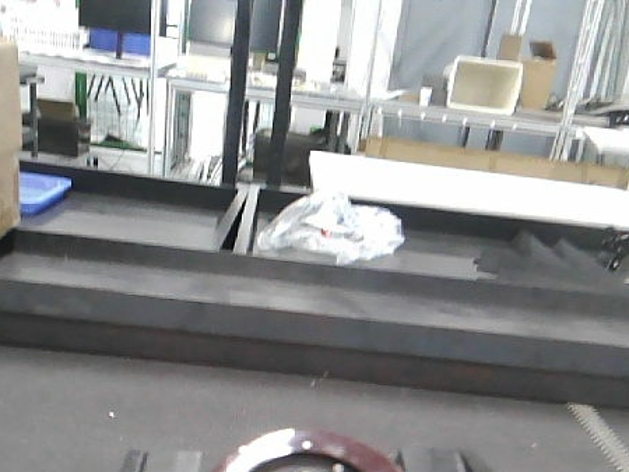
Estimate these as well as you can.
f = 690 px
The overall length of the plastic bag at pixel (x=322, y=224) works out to twenty-eight centimetres.
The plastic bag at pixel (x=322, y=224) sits one hundred forty-seven centimetres from the camera.
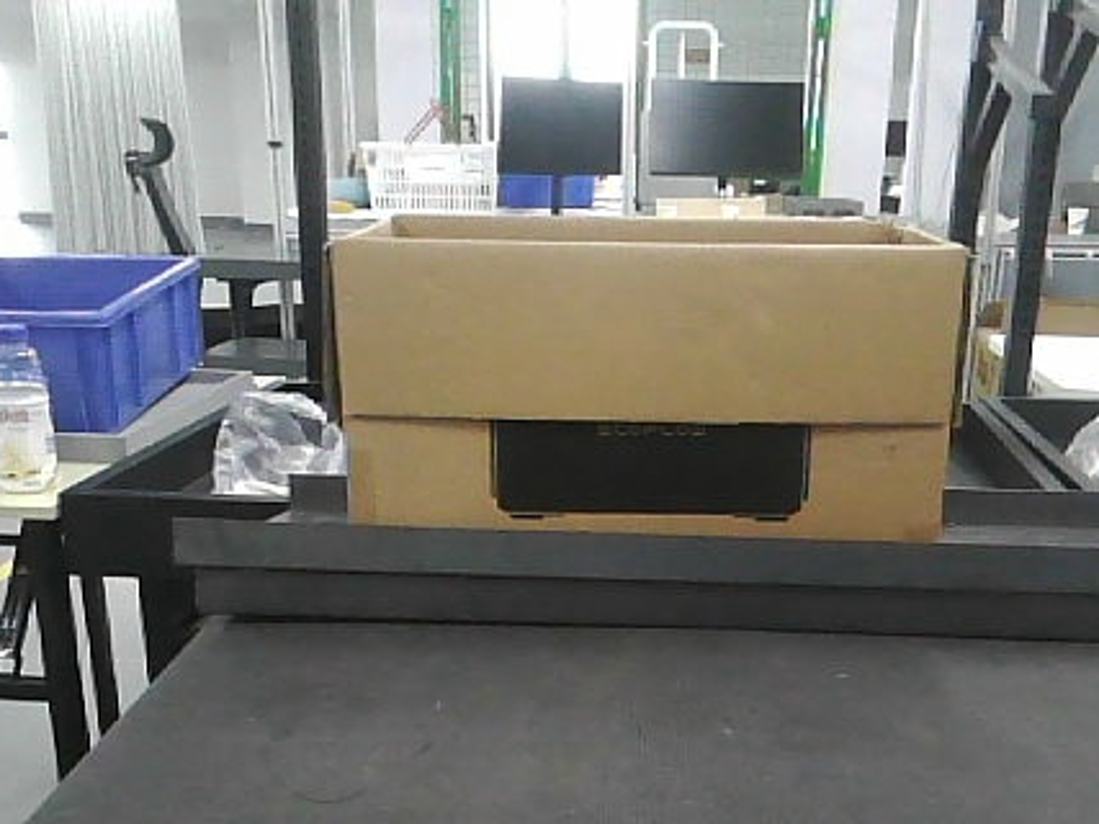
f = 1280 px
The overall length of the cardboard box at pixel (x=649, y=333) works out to forty-five centimetres.
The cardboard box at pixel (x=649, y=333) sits ninety-four centimetres from the camera.
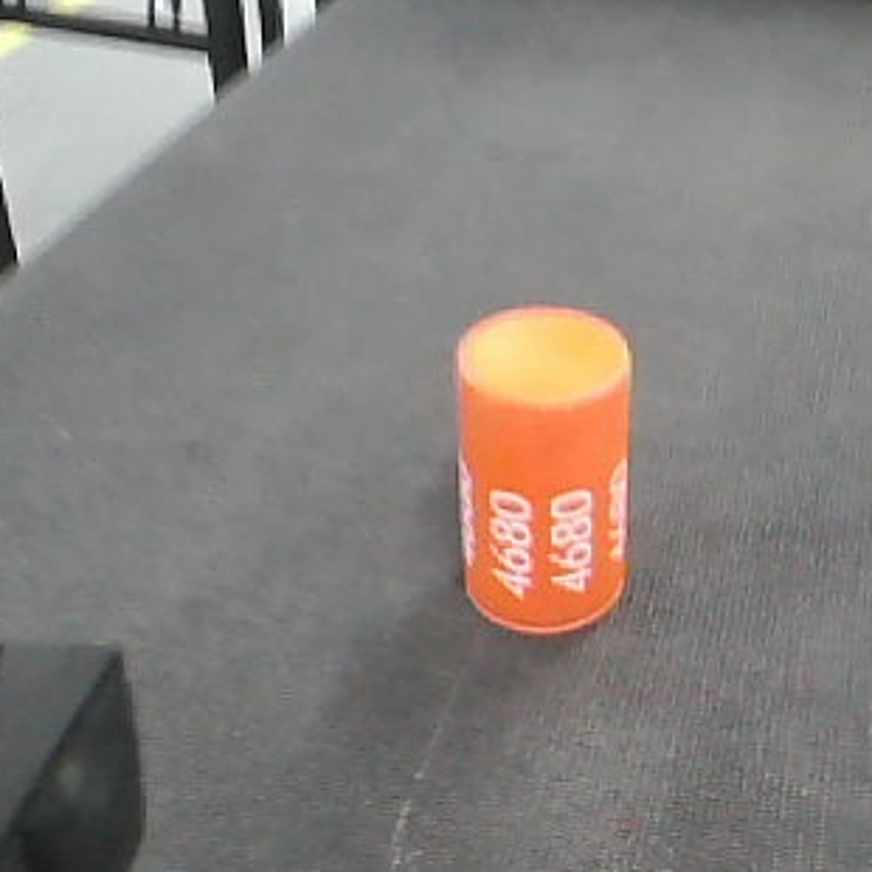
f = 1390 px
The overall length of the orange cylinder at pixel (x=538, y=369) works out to nine centimetres.
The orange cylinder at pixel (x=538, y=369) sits thirty-six centimetres from the camera.
